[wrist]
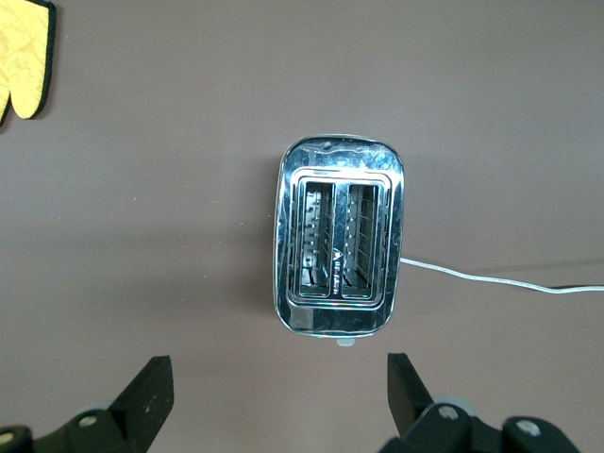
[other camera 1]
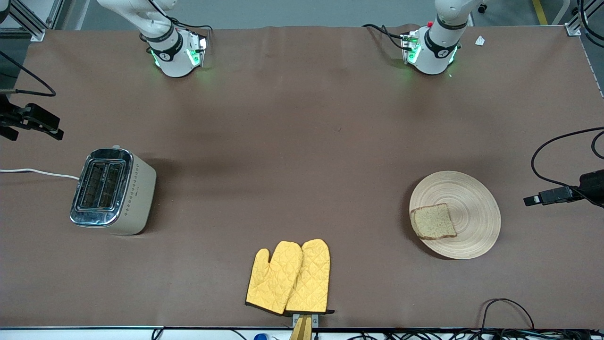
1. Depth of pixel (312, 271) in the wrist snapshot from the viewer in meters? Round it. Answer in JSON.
{"estimate_m": 0.54}
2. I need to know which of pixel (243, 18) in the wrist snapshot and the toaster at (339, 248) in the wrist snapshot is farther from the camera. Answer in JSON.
{"estimate": "pixel (243, 18) in the wrist snapshot"}
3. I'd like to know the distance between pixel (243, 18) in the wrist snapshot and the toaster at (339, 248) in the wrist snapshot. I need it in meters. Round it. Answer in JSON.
{"estimate_m": 0.41}
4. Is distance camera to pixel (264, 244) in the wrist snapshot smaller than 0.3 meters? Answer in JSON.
{"estimate": false}
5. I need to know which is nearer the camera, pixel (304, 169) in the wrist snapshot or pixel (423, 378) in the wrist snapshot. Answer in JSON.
{"estimate": "pixel (304, 169) in the wrist snapshot"}
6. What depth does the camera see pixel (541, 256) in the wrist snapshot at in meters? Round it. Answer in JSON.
{"estimate_m": 0.64}
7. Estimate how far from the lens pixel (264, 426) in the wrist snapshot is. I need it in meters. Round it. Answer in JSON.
{"estimate_m": 0.66}
